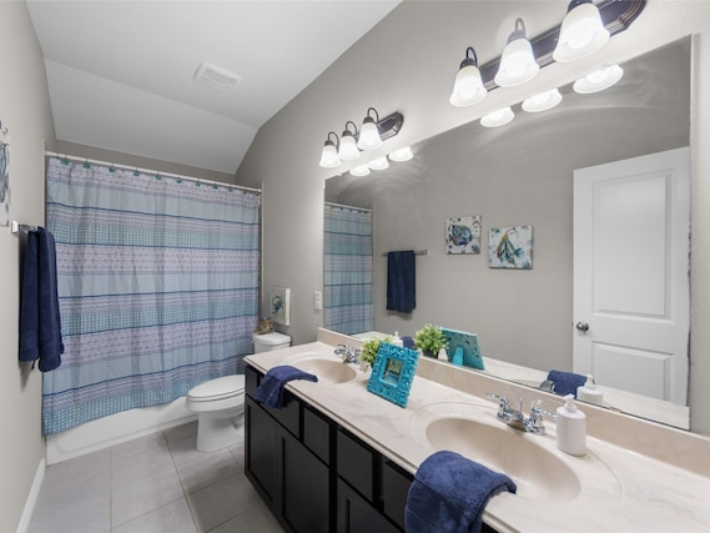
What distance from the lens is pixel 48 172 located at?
6.71 ft

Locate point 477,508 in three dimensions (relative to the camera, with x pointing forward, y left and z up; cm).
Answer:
(65, -26, -51)

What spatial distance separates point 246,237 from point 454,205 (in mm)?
2096

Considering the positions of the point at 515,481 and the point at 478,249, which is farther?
the point at 478,249

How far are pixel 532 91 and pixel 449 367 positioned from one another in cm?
113

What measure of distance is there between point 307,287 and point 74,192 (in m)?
1.71

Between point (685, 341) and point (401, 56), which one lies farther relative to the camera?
point (401, 56)

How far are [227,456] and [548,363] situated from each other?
2.11m

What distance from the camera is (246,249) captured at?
9.47ft

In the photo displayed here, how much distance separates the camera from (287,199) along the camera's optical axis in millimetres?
2540

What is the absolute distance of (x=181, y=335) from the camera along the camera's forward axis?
253cm

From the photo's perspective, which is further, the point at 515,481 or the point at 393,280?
the point at 393,280

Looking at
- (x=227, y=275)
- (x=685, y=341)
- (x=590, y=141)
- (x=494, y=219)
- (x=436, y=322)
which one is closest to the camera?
(x=685, y=341)

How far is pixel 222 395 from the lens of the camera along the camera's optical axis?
2154 mm

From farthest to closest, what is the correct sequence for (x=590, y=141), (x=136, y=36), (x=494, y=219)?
(x=136, y=36)
(x=494, y=219)
(x=590, y=141)

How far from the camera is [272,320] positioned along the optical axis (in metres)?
2.74

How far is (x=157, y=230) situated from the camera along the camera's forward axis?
244 cm

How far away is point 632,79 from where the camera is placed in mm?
928

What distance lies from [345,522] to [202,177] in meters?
3.42

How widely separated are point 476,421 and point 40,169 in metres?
2.78

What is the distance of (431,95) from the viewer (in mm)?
1493

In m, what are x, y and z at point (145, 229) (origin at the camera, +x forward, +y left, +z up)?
(2.39, 1.61, 0.29)

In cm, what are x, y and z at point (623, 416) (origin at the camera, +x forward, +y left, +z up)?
(90, -78, -43)
